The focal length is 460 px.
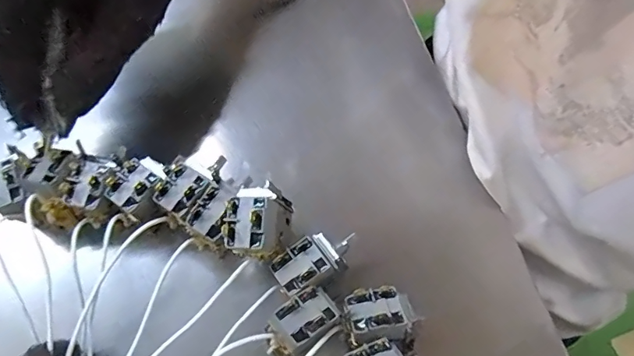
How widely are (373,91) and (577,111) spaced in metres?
0.204

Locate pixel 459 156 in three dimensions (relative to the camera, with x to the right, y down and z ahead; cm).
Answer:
(13.8, -2.1, 46.3)

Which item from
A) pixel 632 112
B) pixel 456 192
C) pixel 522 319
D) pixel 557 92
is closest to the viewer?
pixel 632 112

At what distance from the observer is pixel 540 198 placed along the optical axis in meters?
0.365

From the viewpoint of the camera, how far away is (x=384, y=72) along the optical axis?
0.454 metres

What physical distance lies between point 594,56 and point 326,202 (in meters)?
0.259

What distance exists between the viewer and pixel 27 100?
0.790 ft

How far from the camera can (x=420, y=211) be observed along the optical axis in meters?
0.463

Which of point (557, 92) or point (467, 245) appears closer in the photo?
point (557, 92)

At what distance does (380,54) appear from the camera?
447mm

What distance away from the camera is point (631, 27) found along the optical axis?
23.9cm

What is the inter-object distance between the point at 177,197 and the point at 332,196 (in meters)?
0.218

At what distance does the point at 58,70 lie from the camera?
9.66 inches

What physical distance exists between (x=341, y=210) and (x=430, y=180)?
0.093 meters

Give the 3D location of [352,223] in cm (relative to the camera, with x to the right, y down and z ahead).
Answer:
(3.4, 4.5, 46.0)

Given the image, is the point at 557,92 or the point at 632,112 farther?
the point at 557,92

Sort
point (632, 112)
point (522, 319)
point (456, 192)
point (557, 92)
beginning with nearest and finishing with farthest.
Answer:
point (632, 112)
point (557, 92)
point (522, 319)
point (456, 192)

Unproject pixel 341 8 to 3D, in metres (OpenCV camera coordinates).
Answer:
(0.021, -0.152, 0.418)

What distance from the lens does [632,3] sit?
23.4 centimetres

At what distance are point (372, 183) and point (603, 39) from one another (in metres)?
0.247

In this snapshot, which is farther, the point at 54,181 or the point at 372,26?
the point at 372,26

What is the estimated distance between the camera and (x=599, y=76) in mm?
261

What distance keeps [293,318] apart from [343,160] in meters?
0.244
